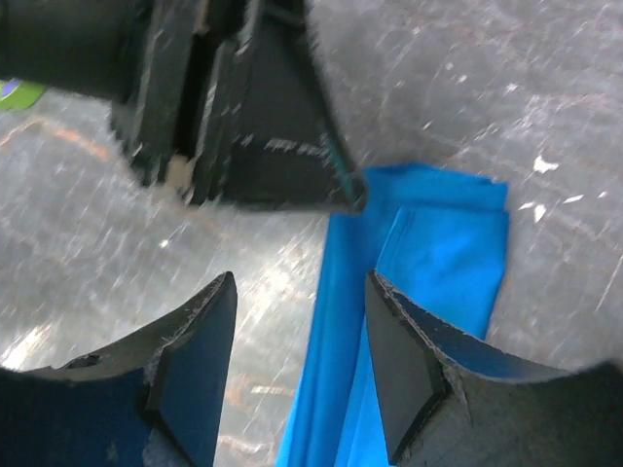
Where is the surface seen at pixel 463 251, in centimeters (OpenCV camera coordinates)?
(7.8, 0.9, 21.6)

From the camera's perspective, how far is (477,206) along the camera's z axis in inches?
8.57

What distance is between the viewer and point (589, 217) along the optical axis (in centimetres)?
21.2

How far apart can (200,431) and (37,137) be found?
1.015 ft

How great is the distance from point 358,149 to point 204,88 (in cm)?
13.7

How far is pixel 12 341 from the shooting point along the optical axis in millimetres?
297

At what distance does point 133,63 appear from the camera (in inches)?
4.68

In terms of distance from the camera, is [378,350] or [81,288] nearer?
[378,350]

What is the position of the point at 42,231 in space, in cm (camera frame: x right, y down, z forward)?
(-19.7, -0.2, 30.2)

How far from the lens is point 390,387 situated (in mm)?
101

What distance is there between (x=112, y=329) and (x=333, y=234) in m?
0.166

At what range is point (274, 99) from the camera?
0.145 m

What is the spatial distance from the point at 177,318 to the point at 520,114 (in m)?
0.210

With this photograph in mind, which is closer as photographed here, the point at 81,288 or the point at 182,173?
the point at 182,173

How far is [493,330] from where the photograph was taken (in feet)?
0.714

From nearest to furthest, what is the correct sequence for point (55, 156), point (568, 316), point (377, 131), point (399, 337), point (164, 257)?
point (399, 337), point (568, 316), point (377, 131), point (164, 257), point (55, 156)

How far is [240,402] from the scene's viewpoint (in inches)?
9.76

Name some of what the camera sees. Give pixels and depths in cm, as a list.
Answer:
- napkin (421, 264): 22.0 cm
